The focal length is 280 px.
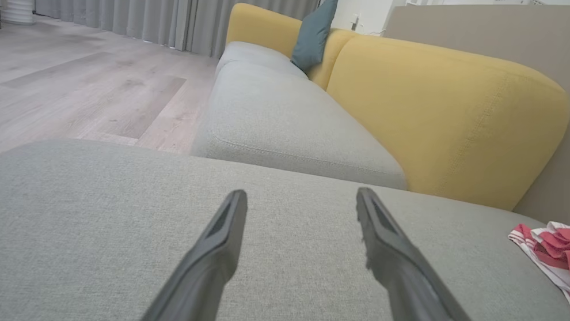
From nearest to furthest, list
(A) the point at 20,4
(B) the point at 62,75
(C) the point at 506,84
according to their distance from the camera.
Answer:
(C) the point at 506,84, (B) the point at 62,75, (A) the point at 20,4

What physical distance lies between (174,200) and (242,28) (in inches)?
107.55

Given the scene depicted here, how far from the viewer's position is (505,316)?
0.923ft

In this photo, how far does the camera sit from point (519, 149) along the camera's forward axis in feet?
2.168

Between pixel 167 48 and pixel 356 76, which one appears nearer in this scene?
pixel 356 76

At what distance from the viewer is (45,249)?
23.5 cm

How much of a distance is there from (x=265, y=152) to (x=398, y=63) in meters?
0.667

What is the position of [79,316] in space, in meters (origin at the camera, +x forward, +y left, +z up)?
(0.194, 0.145, -0.109)

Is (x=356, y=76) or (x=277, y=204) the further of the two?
(x=356, y=76)

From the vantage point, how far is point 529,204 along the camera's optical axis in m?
0.750

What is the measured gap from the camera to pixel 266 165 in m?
0.643

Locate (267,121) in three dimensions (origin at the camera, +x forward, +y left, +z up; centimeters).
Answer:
(72.4, 4.4, 9.8)

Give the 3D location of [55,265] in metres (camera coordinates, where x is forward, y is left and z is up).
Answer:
(0.225, 0.184, -0.084)

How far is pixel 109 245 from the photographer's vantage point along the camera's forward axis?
9.95 inches

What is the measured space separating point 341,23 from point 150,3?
2.189 metres

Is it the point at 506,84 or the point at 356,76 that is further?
the point at 356,76

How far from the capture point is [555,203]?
69.2cm

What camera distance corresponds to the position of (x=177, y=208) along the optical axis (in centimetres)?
31.9

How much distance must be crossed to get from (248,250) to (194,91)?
6.536 ft

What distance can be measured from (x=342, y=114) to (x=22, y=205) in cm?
93.8

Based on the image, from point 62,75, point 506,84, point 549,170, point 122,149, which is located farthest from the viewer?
point 62,75

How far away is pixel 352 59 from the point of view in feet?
4.601

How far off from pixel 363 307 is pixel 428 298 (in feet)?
0.736
